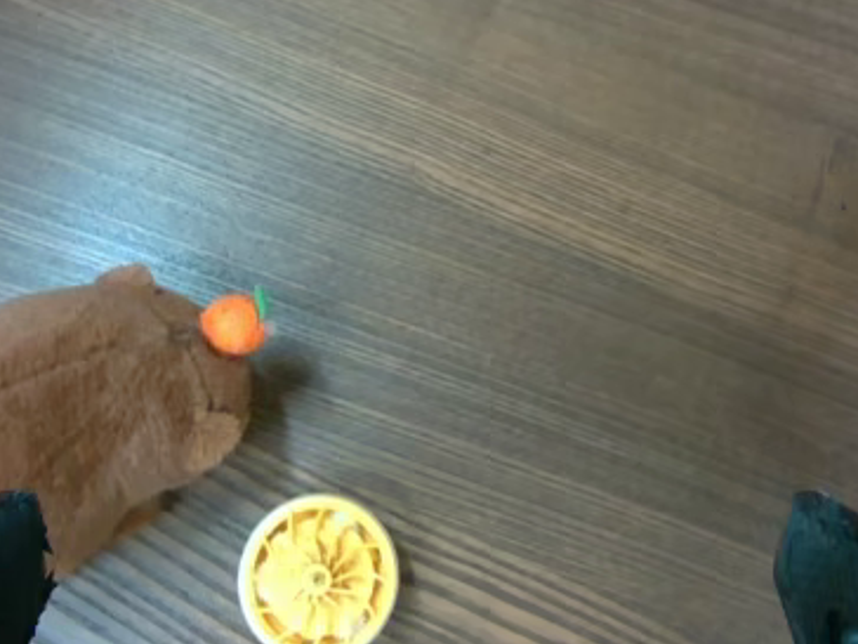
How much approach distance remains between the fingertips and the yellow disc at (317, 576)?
4.1 inches ahead.
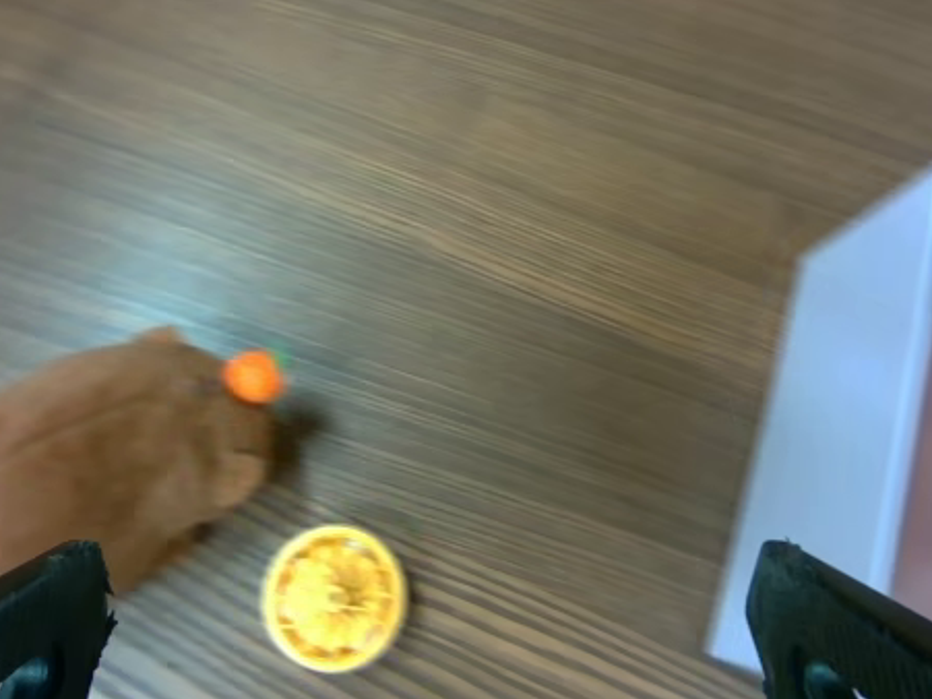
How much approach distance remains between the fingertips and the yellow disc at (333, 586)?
4.2 inches ahead.
